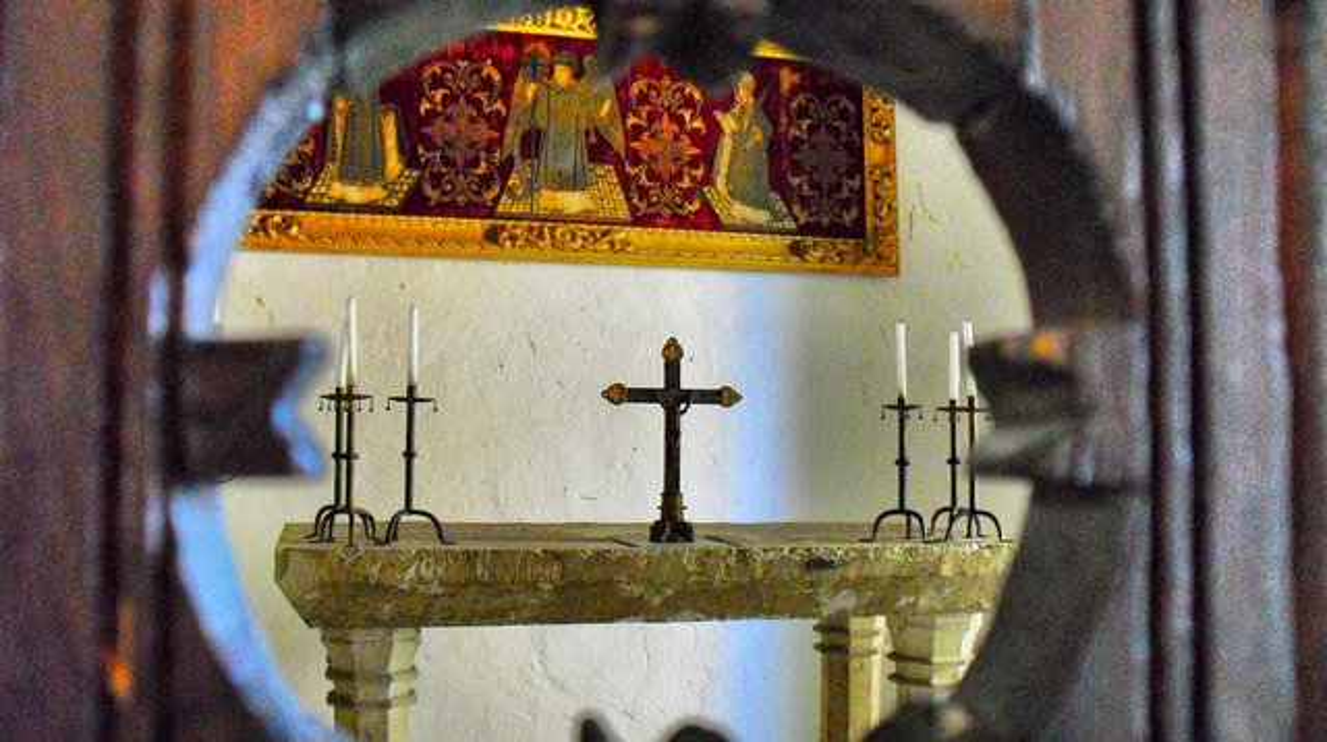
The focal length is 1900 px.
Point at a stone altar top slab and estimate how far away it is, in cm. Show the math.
Location: (631, 573)
Edge pixels: (276, 579), (1004, 573)
Size in the image = sqrt((1004 - 276)^2 + (579 - 573)^2) = 728 px
Actual size ≈ 188.5 cm
Distance from the camera = focal length * actual size / size in the image = 1900 * 188.5 / 728 = 492.0 cm
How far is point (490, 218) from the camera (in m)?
6.414
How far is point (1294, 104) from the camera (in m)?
2.650
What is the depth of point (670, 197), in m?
6.616
